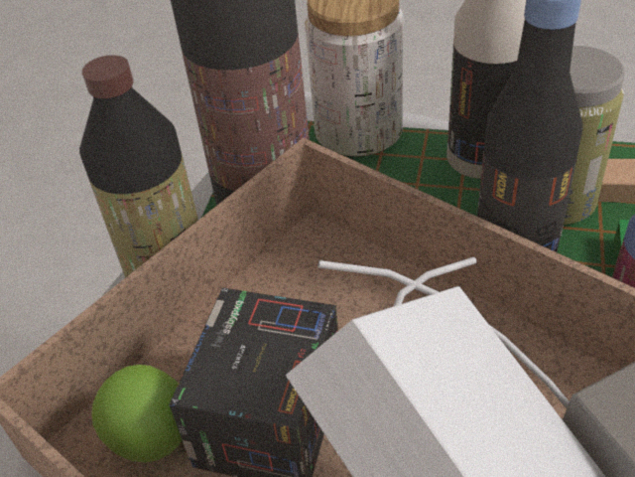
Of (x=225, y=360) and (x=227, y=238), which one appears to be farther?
(x=227, y=238)

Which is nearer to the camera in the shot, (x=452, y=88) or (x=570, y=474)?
(x=570, y=474)

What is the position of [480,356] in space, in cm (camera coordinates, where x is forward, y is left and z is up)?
(38.0, -8.0, -5.8)

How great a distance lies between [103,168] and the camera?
0.503 metres

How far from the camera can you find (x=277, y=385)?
17.41 inches

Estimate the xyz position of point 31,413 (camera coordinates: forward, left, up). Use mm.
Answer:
(489, 184, -113)

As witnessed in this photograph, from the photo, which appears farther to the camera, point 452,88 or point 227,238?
point 452,88

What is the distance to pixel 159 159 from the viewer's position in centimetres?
50.8

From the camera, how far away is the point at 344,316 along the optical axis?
570mm

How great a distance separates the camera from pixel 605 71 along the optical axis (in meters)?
0.547

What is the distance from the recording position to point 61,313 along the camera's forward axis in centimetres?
141.4

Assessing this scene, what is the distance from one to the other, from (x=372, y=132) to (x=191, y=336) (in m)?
0.247

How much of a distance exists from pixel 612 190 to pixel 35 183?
1376 mm

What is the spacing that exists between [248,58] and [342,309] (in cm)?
19.5

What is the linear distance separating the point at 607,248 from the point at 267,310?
0.287 metres

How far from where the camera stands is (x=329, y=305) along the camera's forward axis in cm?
48.2

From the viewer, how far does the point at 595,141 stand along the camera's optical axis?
0.561m

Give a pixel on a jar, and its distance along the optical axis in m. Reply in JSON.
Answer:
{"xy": [355, 74], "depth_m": 0.637}
